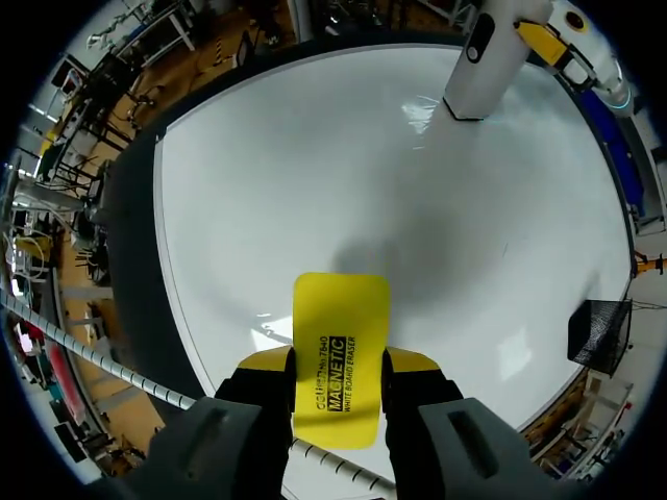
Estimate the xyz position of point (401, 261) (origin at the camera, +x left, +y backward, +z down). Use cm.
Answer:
(-5.2, -17.7, 0.6)

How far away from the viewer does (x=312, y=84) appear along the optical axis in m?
0.198

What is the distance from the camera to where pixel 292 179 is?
0.616 feet

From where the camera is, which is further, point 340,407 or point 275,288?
point 275,288

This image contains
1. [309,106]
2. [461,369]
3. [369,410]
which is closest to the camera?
[369,410]

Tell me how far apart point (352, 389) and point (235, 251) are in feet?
0.502

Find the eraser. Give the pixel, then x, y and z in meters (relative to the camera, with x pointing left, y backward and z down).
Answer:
(341, 314), at (-0.001, -0.099, 0.027)

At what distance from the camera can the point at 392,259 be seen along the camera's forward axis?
0.178m

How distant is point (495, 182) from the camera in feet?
0.587

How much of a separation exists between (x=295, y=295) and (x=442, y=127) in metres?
0.220

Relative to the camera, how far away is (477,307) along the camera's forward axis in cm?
17.0

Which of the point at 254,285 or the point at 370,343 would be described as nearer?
the point at 370,343

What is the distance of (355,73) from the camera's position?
198mm

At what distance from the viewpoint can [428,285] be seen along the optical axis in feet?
0.572

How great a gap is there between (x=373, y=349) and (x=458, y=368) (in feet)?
0.441

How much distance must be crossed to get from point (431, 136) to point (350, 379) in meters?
0.221

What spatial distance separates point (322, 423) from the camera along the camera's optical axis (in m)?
0.089

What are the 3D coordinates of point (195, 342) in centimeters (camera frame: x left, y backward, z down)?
(14.9, -17.9, 9.0)
